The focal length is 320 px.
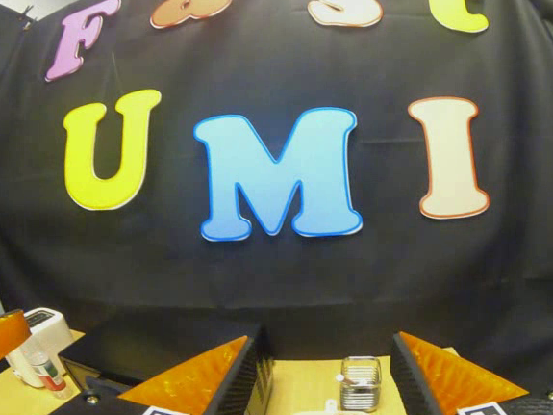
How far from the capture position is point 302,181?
61.8 centimetres

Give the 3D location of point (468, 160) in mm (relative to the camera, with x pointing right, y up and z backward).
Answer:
(410, 119, -560)

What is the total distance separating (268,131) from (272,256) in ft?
0.972

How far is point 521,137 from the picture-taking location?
526mm

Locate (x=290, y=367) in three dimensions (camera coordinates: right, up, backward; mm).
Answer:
(22, -419, -624)

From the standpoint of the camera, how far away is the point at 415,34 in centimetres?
55.8

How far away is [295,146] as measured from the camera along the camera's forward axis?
613mm

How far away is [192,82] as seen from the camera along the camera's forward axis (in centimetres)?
63.5

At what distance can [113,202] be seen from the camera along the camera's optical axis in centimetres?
67.8

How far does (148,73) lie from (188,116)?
19.2cm

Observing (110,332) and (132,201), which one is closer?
(110,332)

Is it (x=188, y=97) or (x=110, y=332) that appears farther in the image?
(x=188, y=97)

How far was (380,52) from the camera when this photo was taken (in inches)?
22.63

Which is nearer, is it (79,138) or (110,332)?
(110,332)

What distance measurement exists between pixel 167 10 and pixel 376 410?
1165 mm

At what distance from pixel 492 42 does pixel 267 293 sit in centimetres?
89.0

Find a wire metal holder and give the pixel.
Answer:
(361,381)

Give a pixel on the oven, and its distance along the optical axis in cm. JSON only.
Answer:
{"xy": [154, 351], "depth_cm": 43.1}

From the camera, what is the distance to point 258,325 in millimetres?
530
